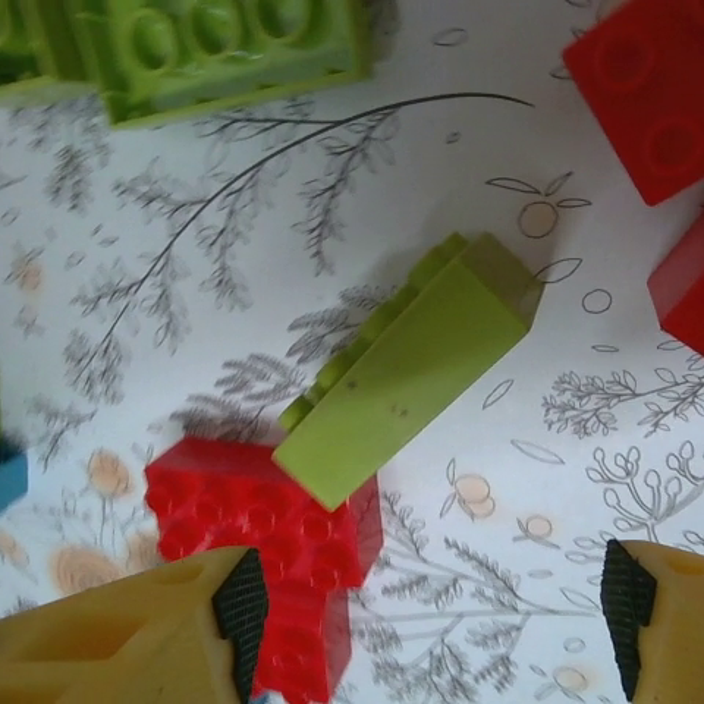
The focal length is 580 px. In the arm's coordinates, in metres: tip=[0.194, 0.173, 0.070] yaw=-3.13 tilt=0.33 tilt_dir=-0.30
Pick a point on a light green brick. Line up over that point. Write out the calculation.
Light green brick: at (401, 374)
Going straight down, the gripper lands at: (500, 418)
Error right in the image ≈ -0.015 m
Error up in the image ≈ 0.023 m
Image right, in the arm's axes = (cos(yaw), sin(yaw)) = (cos(-3.13), sin(-3.13)) = (-1.000, -0.012)
Image up, in the arm's axes = (-sin(yaw), cos(yaw)) = (0.012, -1.000)
Move = error right × image right + error up × image up = -0.015 × (-1.000, -0.012) + 0.023 × (0.012, -1.000) = (0.015, -0.023) m
New position = tip + move = (0.194, 0.173) + (0.015, -0.023) = (0.209, 0.150) m
Distance to move = √(0.015² + (-0.023)²) = 0.027 m
Lined up before the move (within 0.02 m)? 0.027 ≥ 0.02, so no
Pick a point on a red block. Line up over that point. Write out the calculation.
Red block: at (269, 528)
Going straight down, the gripper lands at: (500, 418)
Error right in the image ≈ -0.058 m
Error up in the image ≈ -0.029 m
Image right, in the arm's axes = (cos(yaw), sin(yaw)) = (cos(-3.13), sin(-3.13)) = (-1.000, -0.012)
Image up, in the arm's axes = (-sin(yaw), cos(yaw)) = (0.012, -1.000)
Move = error right × image right + error up × image up = -0.058 × (-1.000, -0.012) + (-0.029) × (0.012, -1.000) = (0.058, 0.030) m
New position = tip + move = (0.194, 0.173) + (0.058, 0.030) = (0.252, 0.203) m
Distance to move = √(0.058² + 0.030²) = 0.065 m
Lined up before the move (within 0.02 m)? 0.065 ≥ 0.02, so no
